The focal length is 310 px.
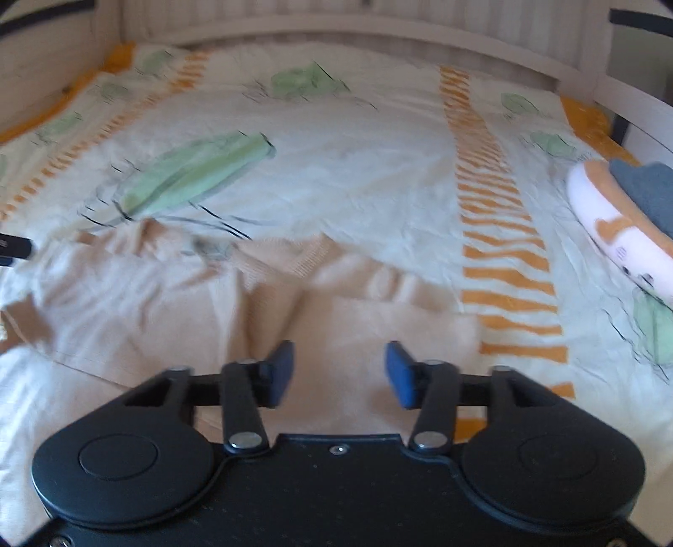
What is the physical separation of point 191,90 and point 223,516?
3.454 ft

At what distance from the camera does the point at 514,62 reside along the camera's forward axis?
0.76 m

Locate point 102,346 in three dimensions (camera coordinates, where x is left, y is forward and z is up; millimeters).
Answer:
(183, 186, -54)

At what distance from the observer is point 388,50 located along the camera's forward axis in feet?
2.86

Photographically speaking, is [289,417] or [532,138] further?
[532,138]

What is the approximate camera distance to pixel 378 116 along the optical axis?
1.873 feet

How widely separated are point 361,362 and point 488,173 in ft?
1.27

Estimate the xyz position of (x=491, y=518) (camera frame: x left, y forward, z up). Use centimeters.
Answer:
(-2.4, 3.5, -3.9)

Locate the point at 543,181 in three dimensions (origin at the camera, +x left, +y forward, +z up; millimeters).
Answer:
(-339, 429, 158)

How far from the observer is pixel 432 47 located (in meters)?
0.84

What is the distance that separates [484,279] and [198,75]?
3.383 feet

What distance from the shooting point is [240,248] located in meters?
0.27

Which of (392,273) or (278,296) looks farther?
(392,273)

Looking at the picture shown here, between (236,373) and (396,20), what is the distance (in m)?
1.11

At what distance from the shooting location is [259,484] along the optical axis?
0.04m

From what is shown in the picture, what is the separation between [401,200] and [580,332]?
0.775ft

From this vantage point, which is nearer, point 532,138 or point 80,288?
point 80,288

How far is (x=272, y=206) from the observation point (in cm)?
32.2

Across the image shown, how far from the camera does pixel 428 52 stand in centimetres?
85.2

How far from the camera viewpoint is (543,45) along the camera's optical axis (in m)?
0.71

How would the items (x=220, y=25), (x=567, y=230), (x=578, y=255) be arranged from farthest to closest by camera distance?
1. (x=220, y=25)
2. (x=567, y=230)
3. (x=578, y=255)

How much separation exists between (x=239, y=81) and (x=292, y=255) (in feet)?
2.76

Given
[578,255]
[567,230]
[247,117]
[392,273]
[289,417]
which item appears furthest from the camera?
[247,117]
